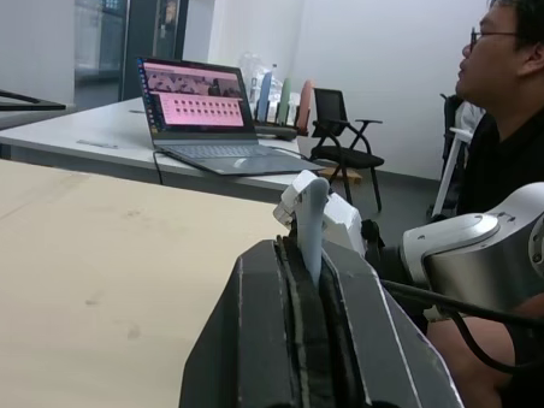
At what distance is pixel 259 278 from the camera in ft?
0.242

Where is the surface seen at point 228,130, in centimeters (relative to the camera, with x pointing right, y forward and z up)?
(-12.0, 125.8, 19.3)

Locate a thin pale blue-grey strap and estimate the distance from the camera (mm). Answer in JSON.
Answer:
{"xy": [307, 217], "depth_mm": 79}

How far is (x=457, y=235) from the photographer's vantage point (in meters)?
0.299

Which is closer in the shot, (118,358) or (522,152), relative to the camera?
(118,358)

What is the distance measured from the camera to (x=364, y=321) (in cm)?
6.5

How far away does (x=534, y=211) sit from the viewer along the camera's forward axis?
28.1 centimetres

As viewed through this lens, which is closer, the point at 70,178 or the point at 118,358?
the point at 118,358

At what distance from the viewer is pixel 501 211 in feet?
1.009

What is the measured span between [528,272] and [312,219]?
0.251 meters

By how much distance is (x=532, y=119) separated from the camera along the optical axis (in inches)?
36.42

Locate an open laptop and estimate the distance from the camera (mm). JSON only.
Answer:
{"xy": [202, 120], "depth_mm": 1207}

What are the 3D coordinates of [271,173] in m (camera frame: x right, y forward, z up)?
(-0.004, 1.048, 0.065)

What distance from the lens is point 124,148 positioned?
1.063 metres

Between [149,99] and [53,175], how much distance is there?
49.5 centimetres

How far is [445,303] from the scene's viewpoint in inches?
11.38

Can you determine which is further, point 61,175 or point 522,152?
point 522,152

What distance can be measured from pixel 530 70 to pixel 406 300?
79.5 cm
